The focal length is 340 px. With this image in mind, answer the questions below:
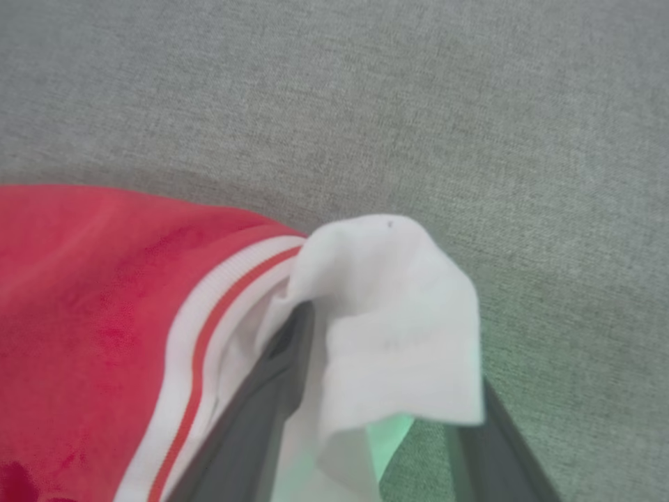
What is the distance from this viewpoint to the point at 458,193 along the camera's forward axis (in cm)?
12.6

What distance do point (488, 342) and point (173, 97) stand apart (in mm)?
152

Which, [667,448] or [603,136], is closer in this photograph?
[667,448]

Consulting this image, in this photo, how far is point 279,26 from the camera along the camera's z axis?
0.147m

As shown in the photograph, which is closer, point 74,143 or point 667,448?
point 667,448

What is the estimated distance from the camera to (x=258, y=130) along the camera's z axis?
13.5cm

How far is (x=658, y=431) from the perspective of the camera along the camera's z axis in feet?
0.356

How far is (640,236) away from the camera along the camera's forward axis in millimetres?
120

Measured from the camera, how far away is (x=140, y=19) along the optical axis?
151 millimetres

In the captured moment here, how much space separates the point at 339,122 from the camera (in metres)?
0.134

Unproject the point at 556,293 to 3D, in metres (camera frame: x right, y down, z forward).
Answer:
(0.079, 0.015, 0.118)

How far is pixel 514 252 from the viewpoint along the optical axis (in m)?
0.121

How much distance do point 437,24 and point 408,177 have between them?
74 mm

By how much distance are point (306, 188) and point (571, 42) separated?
132 mm

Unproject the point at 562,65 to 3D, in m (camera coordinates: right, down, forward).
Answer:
(0.096, -0.078, 0.137)

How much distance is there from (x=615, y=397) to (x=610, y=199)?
7.2cm

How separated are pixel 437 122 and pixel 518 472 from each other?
117mm

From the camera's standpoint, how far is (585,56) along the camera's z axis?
0.138m

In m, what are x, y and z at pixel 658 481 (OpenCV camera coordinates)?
(0.110, 0.079, 0.106)

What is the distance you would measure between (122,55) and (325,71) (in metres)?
0.085
